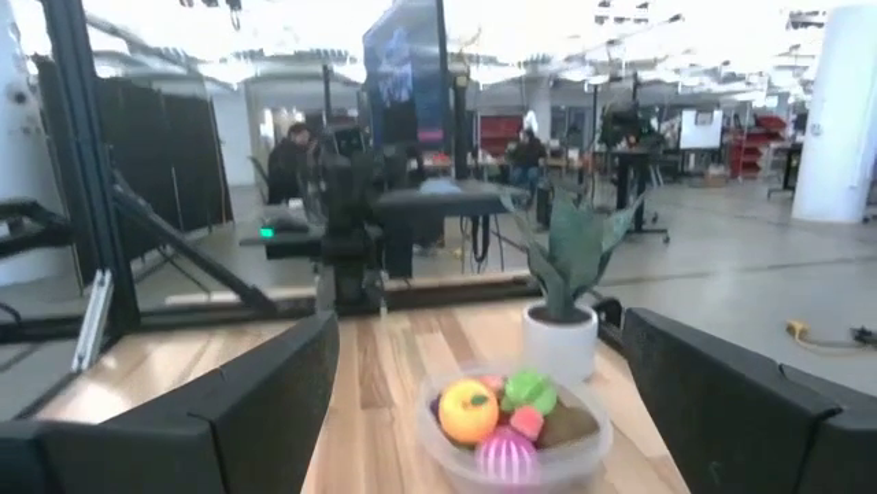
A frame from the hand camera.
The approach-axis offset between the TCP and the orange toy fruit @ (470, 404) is 0.213 m.
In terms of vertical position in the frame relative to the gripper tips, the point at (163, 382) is further down.
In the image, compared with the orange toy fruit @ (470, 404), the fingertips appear higher.
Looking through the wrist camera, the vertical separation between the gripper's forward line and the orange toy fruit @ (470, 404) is 0.200 m down.
